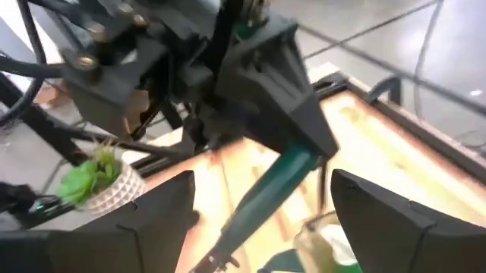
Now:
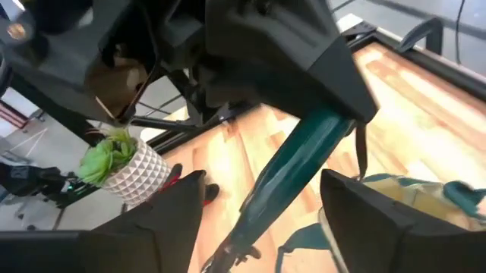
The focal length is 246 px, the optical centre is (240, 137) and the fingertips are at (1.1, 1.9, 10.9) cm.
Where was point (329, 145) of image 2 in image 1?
[301, 175]
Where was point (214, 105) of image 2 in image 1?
[209, 136]
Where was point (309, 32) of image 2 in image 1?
[291, 89]
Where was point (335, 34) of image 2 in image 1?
[309, 92]
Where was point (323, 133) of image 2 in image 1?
[297, 165]
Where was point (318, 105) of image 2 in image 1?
[294, 143]
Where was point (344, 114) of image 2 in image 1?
[313, 151]
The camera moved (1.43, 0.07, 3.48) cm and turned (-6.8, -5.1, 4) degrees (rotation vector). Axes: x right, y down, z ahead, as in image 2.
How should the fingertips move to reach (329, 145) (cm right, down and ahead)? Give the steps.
In image 1: (301, 175)
Lens distortion: small
With the camera's turn undone = (301, 175) rotated by (6.8, 5.1, -4) degrees = (326, 141)
Disparity in y = 141 - 145 = -4 px, too small to triangulate
Depth by eye ≈ 11.0 cm
Right of the camera = (x - centre x) × depth / focal length = (329 - 240) × 11.0 / 246 = 4.0 cm
Down from the camera = (y - centre y) × depth / focal length = (145 - 137) × 11.0 / 246 = 0.4 cm
From the fingertips = (right, down, depth) - fingertips = (4.0, 0.4, 11.0) - (1.1, 1.9, 10.9) = (2.9, -1.5, 0.1) cm
Between the fingers? maybe
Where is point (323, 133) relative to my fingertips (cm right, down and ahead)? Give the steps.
In image 1: (297, 165)
Lens distortion: small
With the camera's turn undone = (297, 165) rotated by (6.8, 5.1, -4) degrees = (321, 131)
Disparity in x = 321 - 323 = -2 px, too small to triangulate
Depth by eye ≈ 10.9 cm
Right of the camera = (x - centre x) × depth / focal length = (323 - 240) × 10.9 / 246 = 3.7 cm
Down from the camera = (y - centre y) × depth / focal length = (133 - 137) × 10.9 / 246 = -0.2 cm
From the fingertips = (right, down, depth) - fingertips = (3.7, -0.2, 10.9) - (1.1, 1.9, 10.9) = (2.6, -2.1, 0.0) cm
Between the fingers? no
